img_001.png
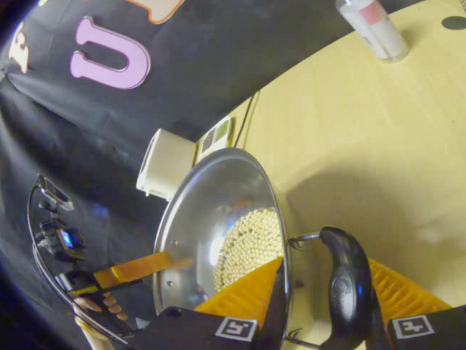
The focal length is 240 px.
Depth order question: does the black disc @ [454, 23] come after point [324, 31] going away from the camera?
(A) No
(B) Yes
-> A
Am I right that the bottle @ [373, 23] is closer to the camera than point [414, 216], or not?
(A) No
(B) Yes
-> A
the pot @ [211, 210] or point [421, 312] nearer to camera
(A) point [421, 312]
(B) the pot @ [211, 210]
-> A
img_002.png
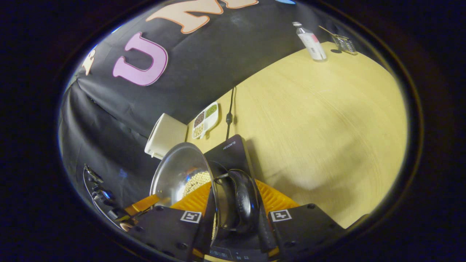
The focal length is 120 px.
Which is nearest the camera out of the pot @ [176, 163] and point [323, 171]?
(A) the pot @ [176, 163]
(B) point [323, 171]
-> B
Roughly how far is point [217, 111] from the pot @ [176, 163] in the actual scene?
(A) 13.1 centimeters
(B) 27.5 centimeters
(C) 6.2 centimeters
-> B
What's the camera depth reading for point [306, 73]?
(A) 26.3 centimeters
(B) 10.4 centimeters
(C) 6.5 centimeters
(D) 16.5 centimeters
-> A
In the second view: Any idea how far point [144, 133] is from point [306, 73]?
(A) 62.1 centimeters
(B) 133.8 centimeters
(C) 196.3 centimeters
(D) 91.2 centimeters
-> D
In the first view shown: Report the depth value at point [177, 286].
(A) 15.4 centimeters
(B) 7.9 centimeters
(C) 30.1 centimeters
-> C
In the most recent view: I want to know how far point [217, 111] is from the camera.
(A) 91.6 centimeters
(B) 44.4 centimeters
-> B
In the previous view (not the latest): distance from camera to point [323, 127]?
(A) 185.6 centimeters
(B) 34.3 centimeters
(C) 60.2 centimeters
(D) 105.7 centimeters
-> B
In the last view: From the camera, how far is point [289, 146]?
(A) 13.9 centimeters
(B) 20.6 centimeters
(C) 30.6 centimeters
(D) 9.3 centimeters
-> B
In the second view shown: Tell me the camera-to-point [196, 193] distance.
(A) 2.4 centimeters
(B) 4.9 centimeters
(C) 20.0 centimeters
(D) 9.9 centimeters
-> D
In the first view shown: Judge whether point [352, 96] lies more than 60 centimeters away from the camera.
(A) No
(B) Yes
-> A
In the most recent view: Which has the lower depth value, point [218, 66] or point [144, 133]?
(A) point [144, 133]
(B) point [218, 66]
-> B
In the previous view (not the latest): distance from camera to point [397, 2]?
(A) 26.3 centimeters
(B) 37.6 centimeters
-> A
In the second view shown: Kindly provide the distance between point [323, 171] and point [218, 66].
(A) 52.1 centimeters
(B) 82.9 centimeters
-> A
